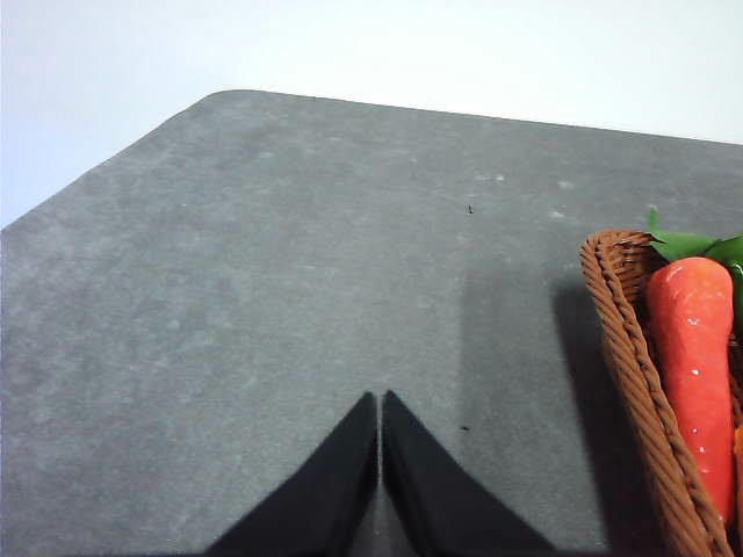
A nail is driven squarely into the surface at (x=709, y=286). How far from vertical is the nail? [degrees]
26
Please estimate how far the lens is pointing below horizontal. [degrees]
34
